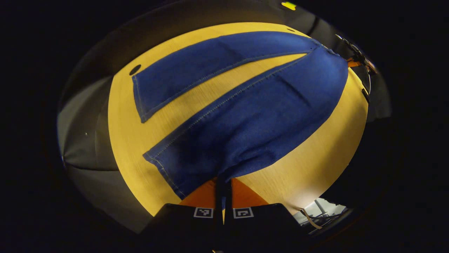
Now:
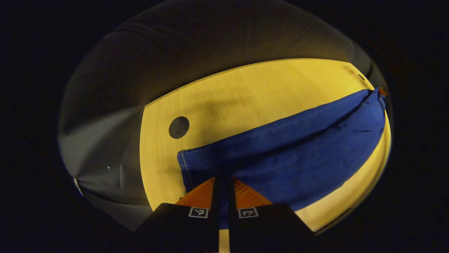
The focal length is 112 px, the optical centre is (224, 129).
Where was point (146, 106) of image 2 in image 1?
[115, 74]
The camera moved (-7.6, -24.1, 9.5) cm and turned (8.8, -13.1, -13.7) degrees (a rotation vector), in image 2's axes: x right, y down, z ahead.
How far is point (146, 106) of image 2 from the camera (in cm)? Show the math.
Same point in image 1: (115, 74)
Lens distortion: too large to triangulate
Depth ≈ 29.4 cm
